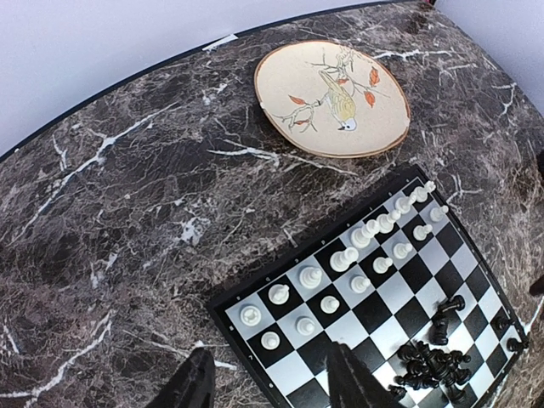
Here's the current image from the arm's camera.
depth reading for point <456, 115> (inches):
14.7
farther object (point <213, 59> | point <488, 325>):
point <213, 59>
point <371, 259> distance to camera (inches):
10.6
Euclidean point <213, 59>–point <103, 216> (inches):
10.3
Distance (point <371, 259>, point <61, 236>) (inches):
13.2
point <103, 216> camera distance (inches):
11.4
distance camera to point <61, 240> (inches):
10.8
